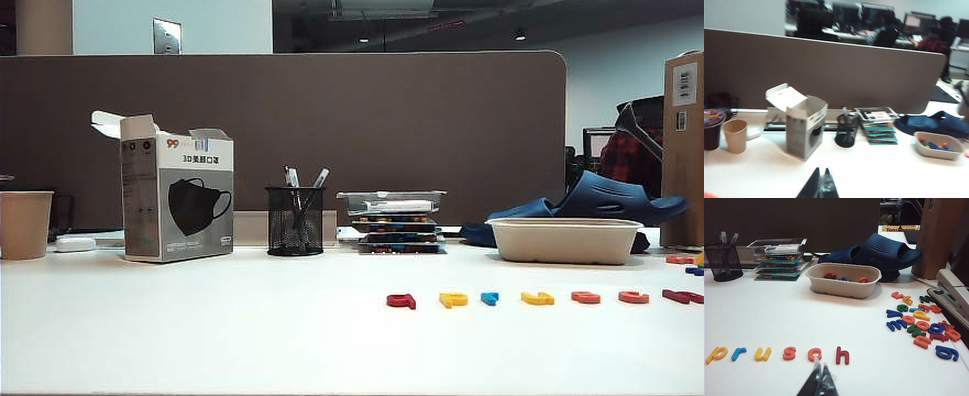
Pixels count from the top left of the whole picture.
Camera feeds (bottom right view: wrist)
tool tip to the stapler @ (954, 295) (millimeters) = 384
